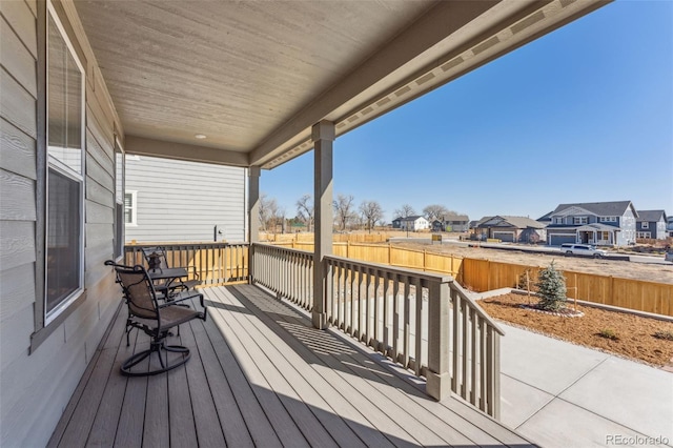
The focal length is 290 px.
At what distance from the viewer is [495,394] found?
2.45 meters

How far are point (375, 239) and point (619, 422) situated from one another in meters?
21.6

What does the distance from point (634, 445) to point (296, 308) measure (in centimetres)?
382

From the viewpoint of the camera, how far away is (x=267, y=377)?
2500mm

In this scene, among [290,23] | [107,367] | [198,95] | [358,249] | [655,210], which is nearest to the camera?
[290,23]

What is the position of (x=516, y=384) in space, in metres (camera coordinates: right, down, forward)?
(2.03, 1.80, 3.28)

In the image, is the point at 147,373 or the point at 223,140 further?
the point at 223,140

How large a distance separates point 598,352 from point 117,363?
6005 millimetres

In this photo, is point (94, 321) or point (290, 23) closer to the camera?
point (290, 23)

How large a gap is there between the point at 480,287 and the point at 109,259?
406 inches

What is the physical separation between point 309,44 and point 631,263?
13951 mm

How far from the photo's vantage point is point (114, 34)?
2400mm

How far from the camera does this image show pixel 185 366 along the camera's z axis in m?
2.67

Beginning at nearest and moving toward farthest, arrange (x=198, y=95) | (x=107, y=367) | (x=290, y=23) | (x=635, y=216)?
(x=290, y=23)
(x=107, y=367)
(x=198, y=95)
(x=635, y=216)

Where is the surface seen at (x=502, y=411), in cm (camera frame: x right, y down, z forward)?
(159, 180, 279)

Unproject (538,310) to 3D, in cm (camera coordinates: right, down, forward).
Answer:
(445, 191, 640)

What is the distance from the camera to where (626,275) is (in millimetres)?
8180

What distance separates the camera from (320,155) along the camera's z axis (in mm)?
3742

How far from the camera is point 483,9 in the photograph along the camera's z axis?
1824mm

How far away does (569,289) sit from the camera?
7.44 m

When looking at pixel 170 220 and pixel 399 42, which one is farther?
pixel 170 220

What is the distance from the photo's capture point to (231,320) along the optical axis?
156 inches

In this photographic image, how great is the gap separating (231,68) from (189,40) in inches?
19.1
